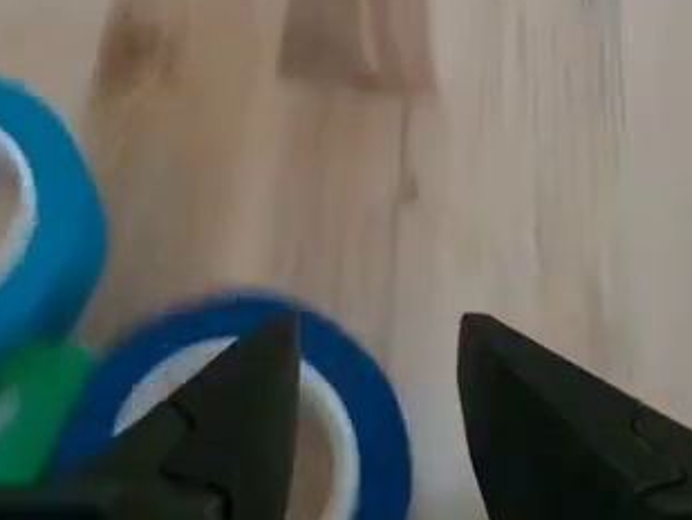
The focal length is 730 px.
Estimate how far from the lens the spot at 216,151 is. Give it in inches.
7 inches, roughly.
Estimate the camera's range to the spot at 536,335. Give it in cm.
Close to 16 centimeters.
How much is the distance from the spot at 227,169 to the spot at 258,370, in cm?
Somewhere around 9 centimeters.
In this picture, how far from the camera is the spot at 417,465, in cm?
Looks like 15 centimeters.
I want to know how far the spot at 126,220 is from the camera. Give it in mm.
About 162 millimeters.
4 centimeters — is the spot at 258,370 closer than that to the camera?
nope
